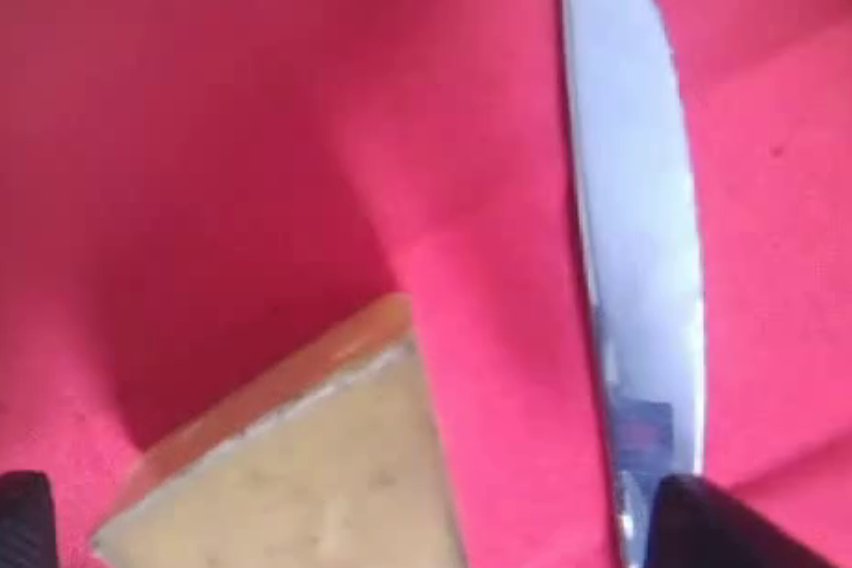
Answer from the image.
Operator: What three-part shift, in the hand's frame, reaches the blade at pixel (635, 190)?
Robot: 4.4 cm to the right, 3.7 cm up, 3.2 cm forward
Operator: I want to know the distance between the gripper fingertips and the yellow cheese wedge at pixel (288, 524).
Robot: 1.0 cm
